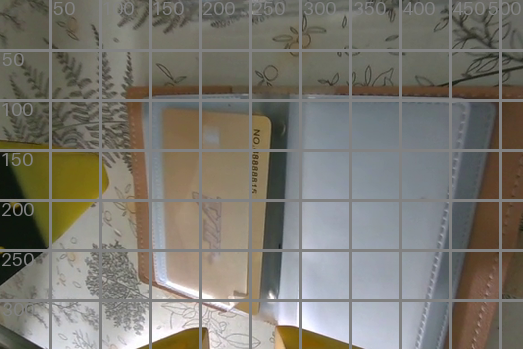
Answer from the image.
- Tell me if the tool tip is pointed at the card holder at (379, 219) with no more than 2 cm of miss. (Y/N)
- N
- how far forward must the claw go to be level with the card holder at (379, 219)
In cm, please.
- 3.5 cm
